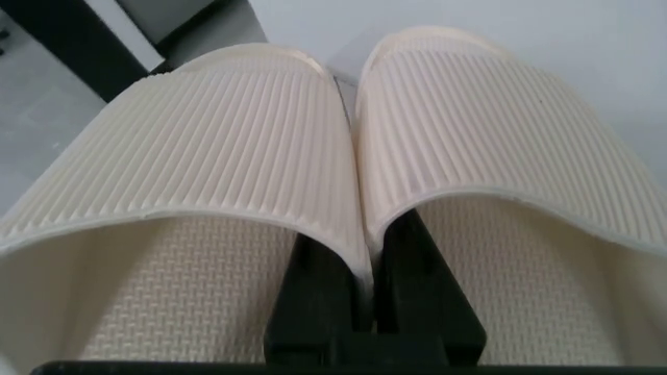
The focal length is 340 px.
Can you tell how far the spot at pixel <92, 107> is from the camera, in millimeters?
1876 mm
